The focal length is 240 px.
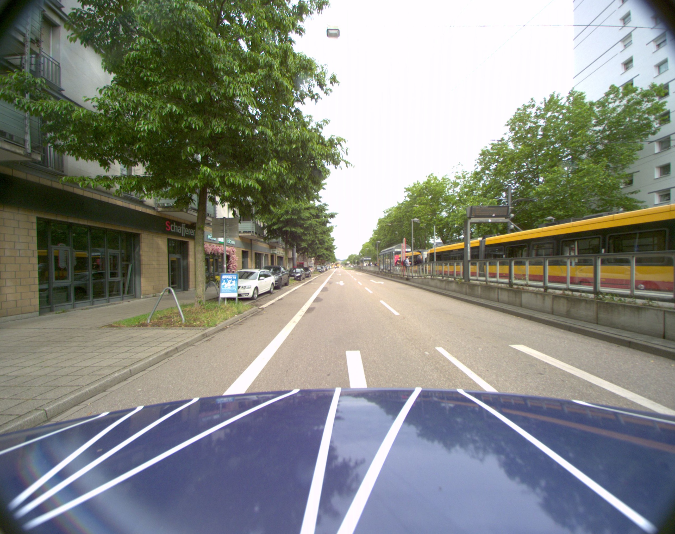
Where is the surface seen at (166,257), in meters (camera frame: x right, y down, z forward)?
(-8.97, -0.62, 12.35)

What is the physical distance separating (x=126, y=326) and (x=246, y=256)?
17.8m

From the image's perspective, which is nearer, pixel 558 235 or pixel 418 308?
pixel 418 308

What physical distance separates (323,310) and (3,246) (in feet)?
29.8

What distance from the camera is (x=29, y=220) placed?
22.5ft

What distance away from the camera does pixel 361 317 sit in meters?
7.64

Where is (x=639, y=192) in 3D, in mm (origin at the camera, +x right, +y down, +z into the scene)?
(34387, -8762, 27069)

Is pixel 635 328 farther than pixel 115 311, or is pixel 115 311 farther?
pixel 115 311

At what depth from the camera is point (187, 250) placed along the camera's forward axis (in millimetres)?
14097

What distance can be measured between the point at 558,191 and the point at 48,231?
36.9 meters

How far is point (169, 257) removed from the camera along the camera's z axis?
13.1 m

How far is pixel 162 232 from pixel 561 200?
35129 millimetres

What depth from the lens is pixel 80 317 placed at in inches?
297

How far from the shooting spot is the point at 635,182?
2746 cm

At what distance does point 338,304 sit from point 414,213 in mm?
34803

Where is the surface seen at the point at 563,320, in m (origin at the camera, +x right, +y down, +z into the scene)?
(5.25, 1.18, 5.55)

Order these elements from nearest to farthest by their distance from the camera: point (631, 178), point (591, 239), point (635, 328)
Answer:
point (635, 328) < point (591, 239) < point (631, 178)

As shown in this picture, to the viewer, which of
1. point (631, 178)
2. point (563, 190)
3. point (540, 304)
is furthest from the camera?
point (631, 178)

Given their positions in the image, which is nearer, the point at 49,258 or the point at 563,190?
the point at 49,258

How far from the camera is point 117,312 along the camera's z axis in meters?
8.44

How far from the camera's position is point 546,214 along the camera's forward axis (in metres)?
29.6

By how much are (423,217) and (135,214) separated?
3866 cm

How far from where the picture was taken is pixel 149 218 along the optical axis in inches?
433
